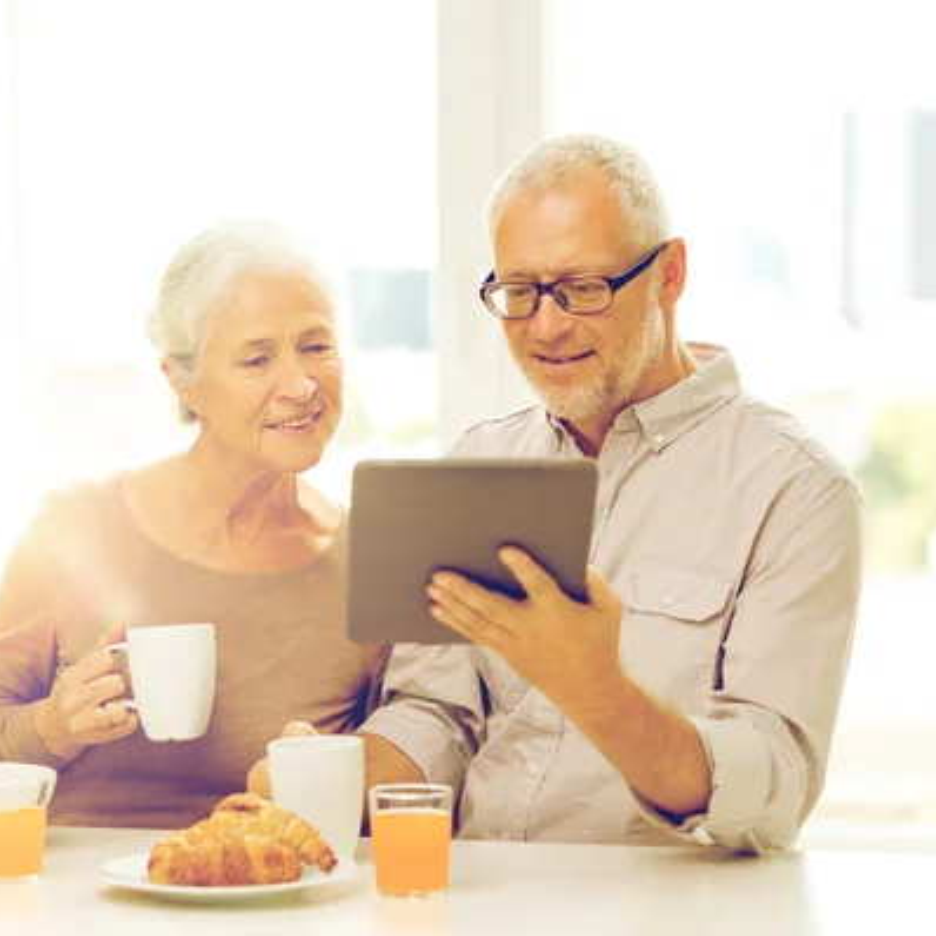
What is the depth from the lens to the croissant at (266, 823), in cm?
169.6
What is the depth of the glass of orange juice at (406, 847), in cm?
167.2
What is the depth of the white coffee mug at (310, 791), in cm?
182.4
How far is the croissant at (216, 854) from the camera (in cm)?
165.5
